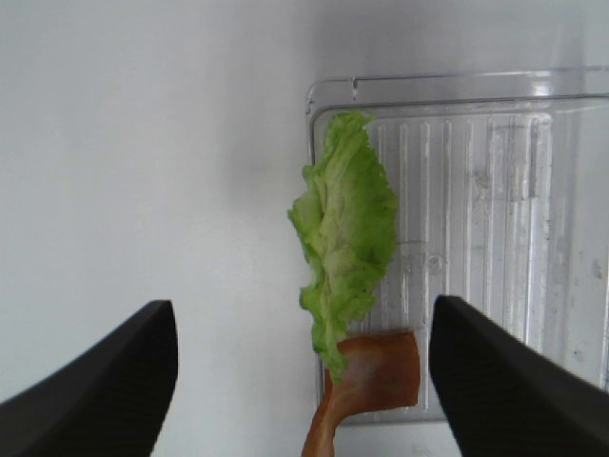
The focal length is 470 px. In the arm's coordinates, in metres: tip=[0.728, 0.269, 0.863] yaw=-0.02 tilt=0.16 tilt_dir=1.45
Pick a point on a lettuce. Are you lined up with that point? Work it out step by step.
Lettuce: at (343, 218)
Going straight down, the gripper lands at: (294, 216)
Error right in the picture ~ 0.024 m
Error up in the picture ~ 0.003 m
Picture right, in the arm's axes = (cos(yaw), sin(yaw)) = (cos(-0.02), sin(-0.02)) = (1.000, -0.020)
Picture up, in the arm's axes = (-sin(yaw), cos(yaw)) = (0.020, 1.000)
Move = error right * picture right + error up * picture up = 0.024 * (1.000, -0.020) + 0.003 * (0.020, 1.000) = (0.024, 0.003) m
New position = tip + move = (0.728, 0.269) + (0.024, 0.003) = (0.752, 0.272) m
Distance to move = sqrt(0.024**2 + 0.003**2) = 0.024 m
Lined up (within 0.02 m)? 0.024 >= 0.02, so no
